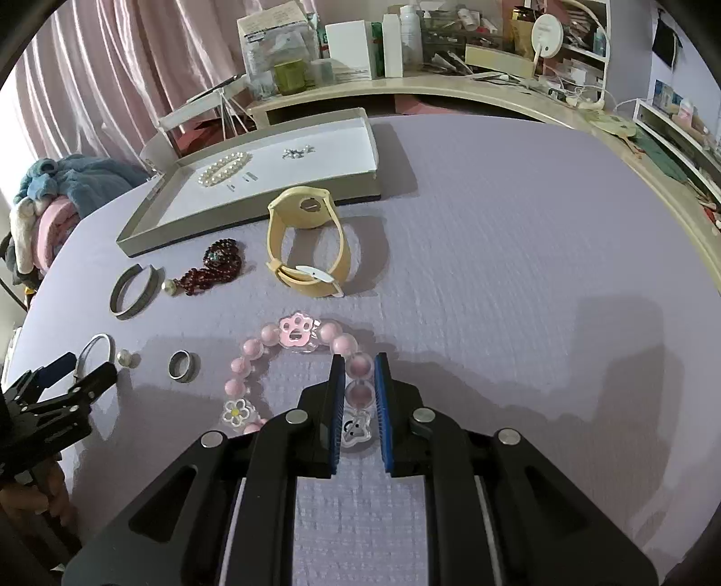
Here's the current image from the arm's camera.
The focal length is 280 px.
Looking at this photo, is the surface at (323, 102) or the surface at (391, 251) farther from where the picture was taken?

The surface at (323, 102).

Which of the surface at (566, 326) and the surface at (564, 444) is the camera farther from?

The surface at (566, 326).

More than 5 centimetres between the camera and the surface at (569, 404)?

Yes.

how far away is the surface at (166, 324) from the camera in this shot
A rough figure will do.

18 centimetres.

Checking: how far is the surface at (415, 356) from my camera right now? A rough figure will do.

14 centimetres.

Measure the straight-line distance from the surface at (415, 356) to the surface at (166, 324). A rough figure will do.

18 centimetres.

